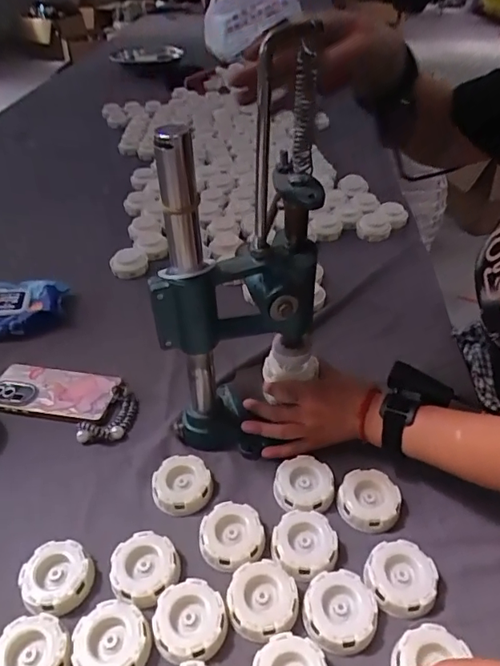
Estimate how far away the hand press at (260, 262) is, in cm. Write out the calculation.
Edge pixels: (271, 30), (257, 458)
Actual span ≈ 44.3 cm
Span in the image = sqrt((271 - 257)^2 + (458 - 30)^2) = 428 px
Focal length ≈ 500 px
Depth = focal length * actual span / span in the image = 500 * 44.3 / 428 = 51.8 cm
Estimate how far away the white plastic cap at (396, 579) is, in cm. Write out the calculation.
Edge pixels: (400, 539), (400, 618)
Actual span ≈ 7.3 cm
Span in the image = 618 - 539 = 79 px
Depth = focal length * actual span / span in the image = 500 * 7.3 / 79 = 46.2 cm
